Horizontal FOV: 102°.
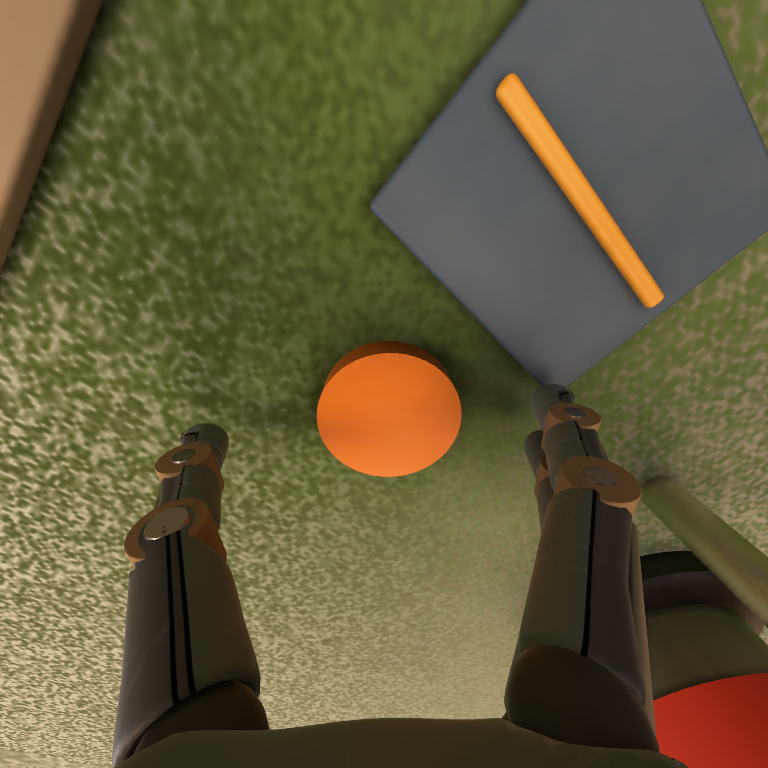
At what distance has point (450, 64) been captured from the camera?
86 mm

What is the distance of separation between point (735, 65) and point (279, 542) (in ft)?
0.820

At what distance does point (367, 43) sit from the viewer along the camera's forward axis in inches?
3.31

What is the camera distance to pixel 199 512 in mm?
74

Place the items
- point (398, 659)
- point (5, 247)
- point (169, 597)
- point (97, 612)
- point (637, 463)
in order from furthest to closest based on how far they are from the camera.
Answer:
point (398, 659), point (97, 612), point (637, 463), point (5, 247), point (169, 597)

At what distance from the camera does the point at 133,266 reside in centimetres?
10.7

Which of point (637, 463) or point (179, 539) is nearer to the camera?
point (179, 539)

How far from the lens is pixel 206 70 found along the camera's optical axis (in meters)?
0.086

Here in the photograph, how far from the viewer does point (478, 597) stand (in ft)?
0.637

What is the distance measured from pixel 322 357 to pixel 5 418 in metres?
0.140

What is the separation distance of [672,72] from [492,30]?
4.9cm

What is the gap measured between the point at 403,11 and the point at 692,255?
0.372 feet

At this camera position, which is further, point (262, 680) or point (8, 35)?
point (262, 680)

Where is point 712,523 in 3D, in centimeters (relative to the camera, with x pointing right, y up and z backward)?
(13.6, -5.8, -12.8)

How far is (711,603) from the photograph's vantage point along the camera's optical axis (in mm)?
171

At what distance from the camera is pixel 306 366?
0.125 metres

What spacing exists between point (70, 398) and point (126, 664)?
4.95 inches

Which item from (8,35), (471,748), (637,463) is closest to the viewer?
(471,748)

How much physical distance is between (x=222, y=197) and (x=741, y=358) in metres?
0.206

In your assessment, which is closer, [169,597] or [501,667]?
[169,597]

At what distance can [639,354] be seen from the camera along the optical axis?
4.93 inches

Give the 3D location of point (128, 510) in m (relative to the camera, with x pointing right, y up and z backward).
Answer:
(-0.130, -0.064, -0.157)

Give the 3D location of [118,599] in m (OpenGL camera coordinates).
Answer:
(-0.162, -0.131, -0.188)
